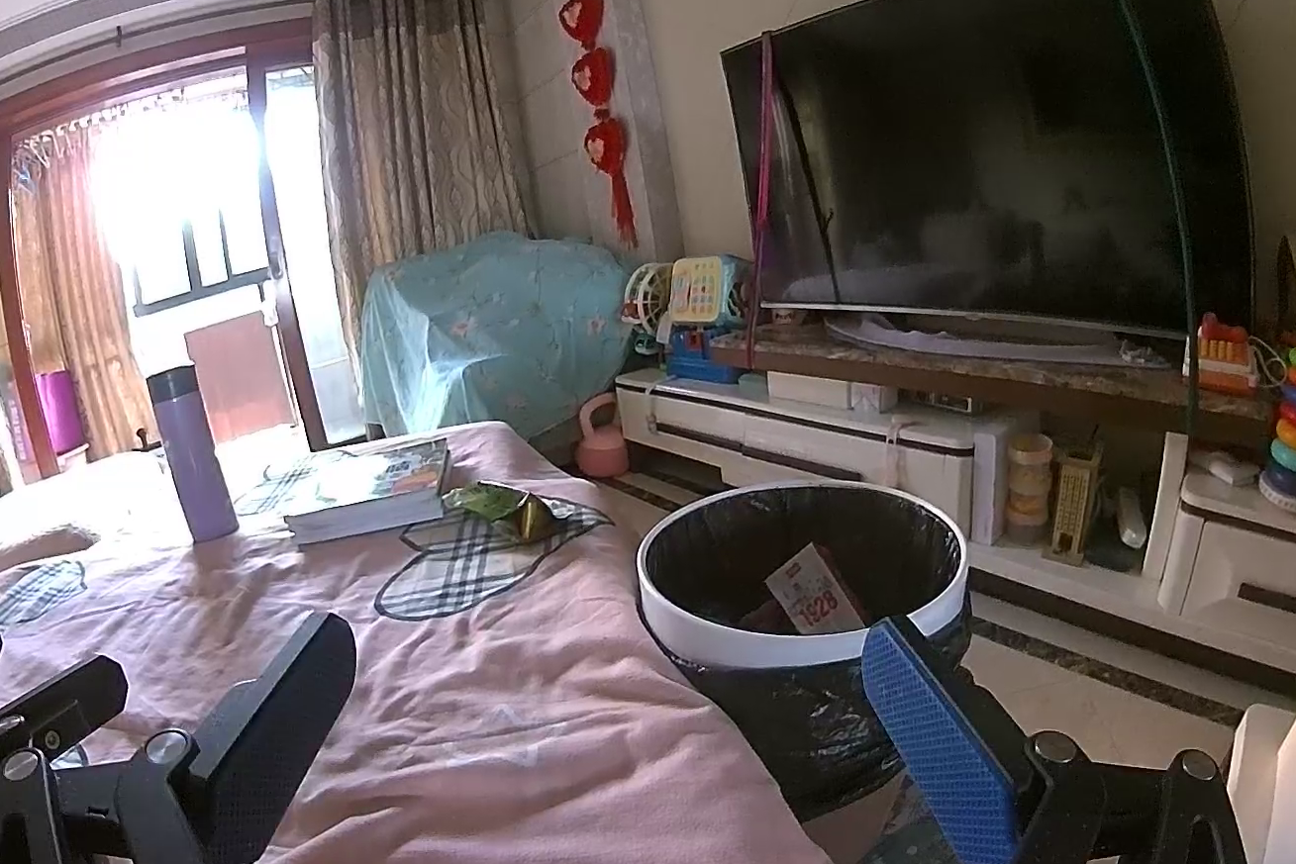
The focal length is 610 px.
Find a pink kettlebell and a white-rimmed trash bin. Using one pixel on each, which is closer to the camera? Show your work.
Pink kettlebell: pixel (600, 455), depth ≈ 190.4 cm
White-rimmed trash bin: pixel (792, 693), depth ≈ 25.9 cm
Comparison: 25.9 < 190.4
Closer: white-rimmed trash bin
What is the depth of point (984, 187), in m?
0.95
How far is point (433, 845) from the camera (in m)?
0.21
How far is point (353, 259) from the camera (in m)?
2.31
